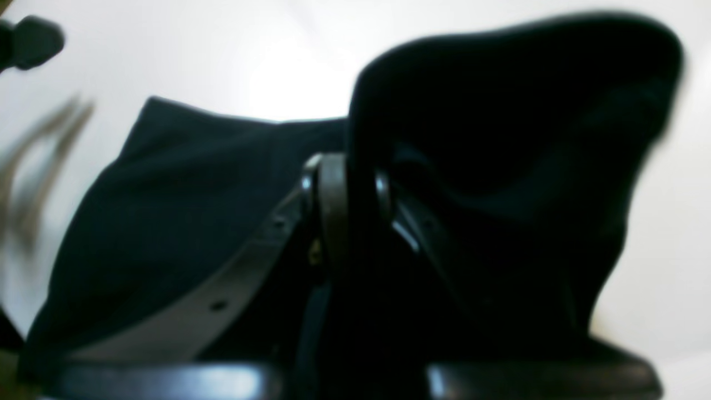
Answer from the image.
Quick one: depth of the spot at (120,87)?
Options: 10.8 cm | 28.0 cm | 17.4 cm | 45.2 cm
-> 28.0 cm
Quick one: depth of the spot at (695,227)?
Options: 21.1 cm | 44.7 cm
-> 21.1 cm
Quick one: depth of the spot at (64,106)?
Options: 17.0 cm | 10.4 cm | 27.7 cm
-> 27.7 cm
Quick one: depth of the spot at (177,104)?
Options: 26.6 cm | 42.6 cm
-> 26.6 cm
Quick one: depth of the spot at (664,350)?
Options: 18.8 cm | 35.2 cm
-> 18.8 cm
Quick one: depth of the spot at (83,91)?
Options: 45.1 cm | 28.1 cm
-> 28.1 cm
